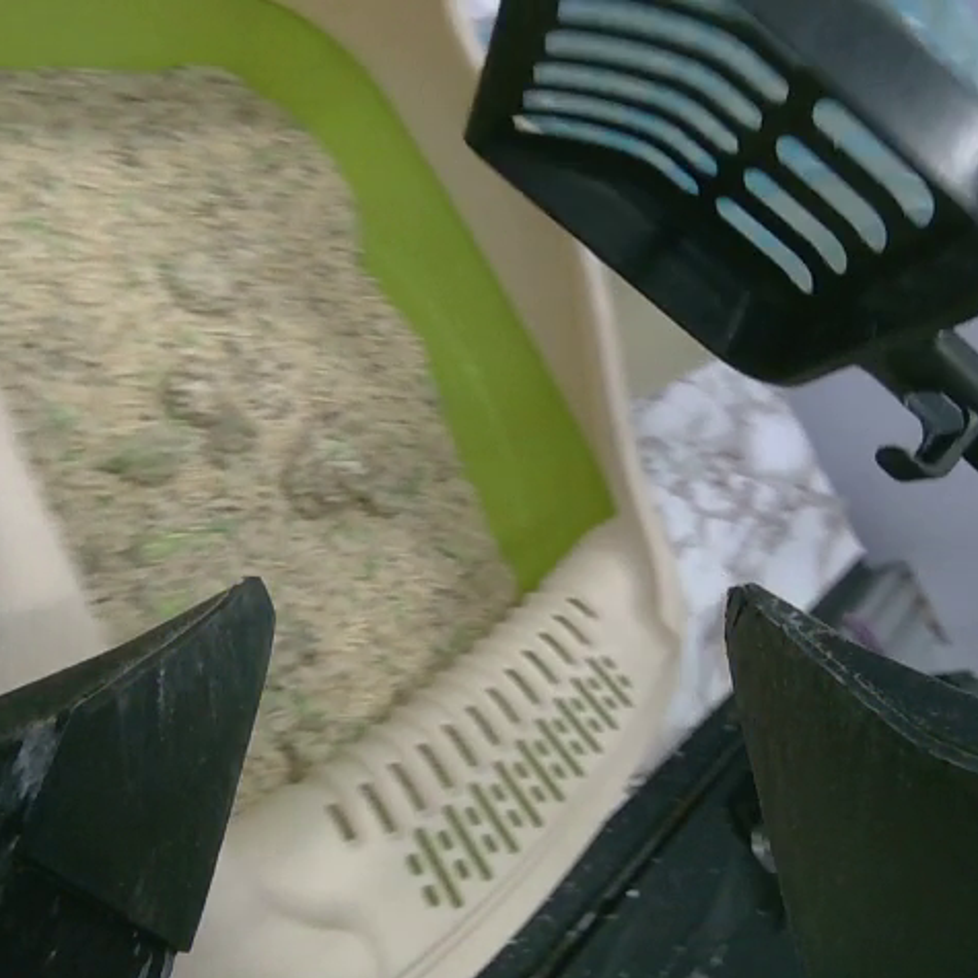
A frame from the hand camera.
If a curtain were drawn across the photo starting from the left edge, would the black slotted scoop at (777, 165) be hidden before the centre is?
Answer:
no
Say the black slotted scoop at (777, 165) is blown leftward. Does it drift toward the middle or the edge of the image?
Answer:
the middle
